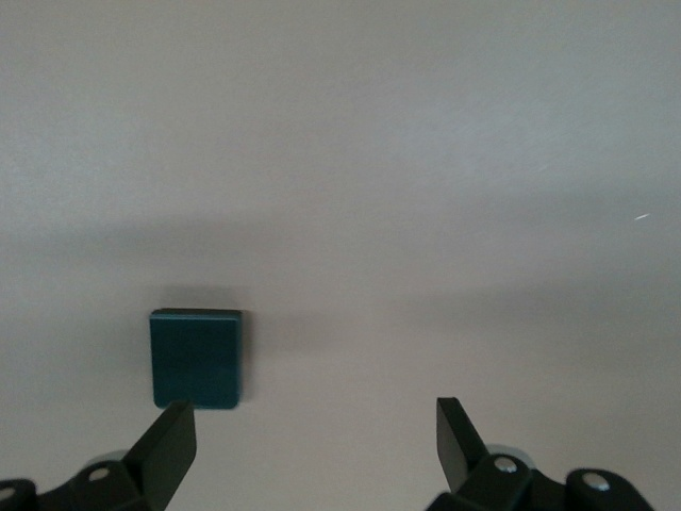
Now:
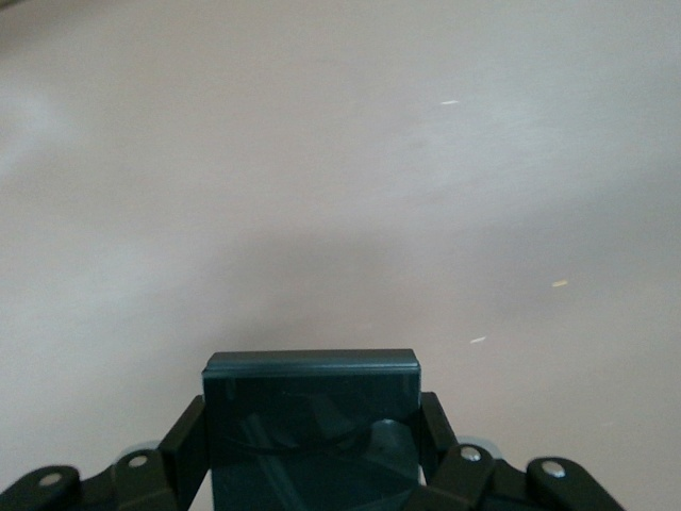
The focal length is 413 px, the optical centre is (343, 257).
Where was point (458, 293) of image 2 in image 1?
[643, 164]
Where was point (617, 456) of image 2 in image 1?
out of view
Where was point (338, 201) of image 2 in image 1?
[570, 23]
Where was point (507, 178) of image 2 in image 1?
out of view
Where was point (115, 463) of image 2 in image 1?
on the gripper
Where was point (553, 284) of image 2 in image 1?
out of view
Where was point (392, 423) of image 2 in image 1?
out of view
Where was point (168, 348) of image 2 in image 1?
[325, 124]
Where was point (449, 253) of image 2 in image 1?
[652, 120]
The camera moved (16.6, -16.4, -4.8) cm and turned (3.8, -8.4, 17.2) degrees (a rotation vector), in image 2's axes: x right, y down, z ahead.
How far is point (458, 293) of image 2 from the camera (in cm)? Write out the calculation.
In image 1: (643, 164)
Lens distortion: small
With the camera's turn undone = (643, 164) rotated by (-3.8, 8.4, -17.2) degrees = (695, 80)
Parallax in x = 695 − 458 = 237 px
Pixels from centre = 695 − 343 = 352 px
Depth = (focal length × move right − pixels from centre × move ahead) / parallax = (413 × 16.6 − 352 × (-4.8)) / 237 = (6855.8 − (-1689.6)) / 237 = 8545.4 / 237 = 36.1 cm
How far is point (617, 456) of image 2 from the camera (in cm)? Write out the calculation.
In image 1: out of view, so can't triangulate
Depth ≈ 36.2 cm
